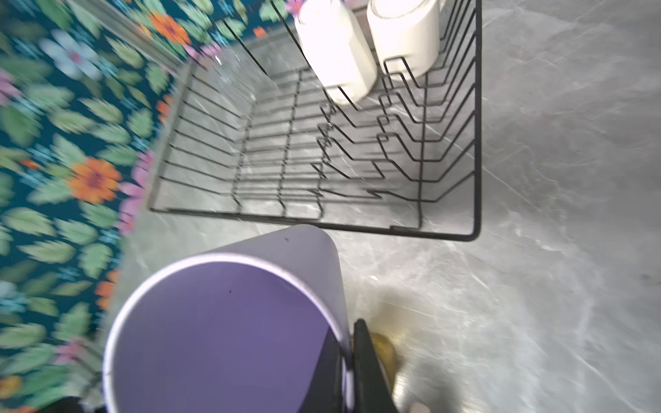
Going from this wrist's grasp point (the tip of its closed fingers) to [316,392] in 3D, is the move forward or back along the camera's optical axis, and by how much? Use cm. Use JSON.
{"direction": "back", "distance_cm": 3.3}

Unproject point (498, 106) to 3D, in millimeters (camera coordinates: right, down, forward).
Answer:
(199, -112, 294)

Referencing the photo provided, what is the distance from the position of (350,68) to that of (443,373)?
354 mm

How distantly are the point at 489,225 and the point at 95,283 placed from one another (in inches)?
34.76

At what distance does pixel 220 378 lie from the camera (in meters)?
0.108

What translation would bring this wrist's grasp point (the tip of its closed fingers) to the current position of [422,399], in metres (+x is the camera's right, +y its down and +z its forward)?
(0.089, 0.153, 0.160)

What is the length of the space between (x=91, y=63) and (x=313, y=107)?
602mm

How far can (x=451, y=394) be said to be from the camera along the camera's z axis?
24.6cm

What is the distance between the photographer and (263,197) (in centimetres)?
42.4

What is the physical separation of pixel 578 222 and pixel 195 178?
0.650 meters

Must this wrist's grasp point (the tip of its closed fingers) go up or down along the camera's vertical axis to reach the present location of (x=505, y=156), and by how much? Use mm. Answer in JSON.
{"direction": "up", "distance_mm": 101}

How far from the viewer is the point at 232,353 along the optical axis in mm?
119

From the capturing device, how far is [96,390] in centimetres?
48.9

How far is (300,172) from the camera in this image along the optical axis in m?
0.400

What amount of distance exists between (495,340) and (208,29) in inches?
31.85

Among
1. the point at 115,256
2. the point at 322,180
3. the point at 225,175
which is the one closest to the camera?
the point at 322,180

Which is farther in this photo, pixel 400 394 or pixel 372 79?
pixel 372 79

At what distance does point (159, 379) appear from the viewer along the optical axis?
3.49 inches

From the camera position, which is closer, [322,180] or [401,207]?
[401,207]

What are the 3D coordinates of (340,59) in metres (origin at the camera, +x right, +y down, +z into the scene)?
(-0.001, -0.164, 0.287)

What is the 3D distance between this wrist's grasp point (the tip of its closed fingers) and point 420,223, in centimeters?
22.8

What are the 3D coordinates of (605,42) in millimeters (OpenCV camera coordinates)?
(300, -168, 261)

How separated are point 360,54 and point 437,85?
121 millimetres

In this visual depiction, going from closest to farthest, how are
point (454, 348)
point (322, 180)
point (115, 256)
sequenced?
point (454, 348)
point (322, 180)
point (115, 256)

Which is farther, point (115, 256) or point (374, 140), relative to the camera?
point (115, 256)

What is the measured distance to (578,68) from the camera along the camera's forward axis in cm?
26.7

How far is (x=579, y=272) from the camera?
0.741ft
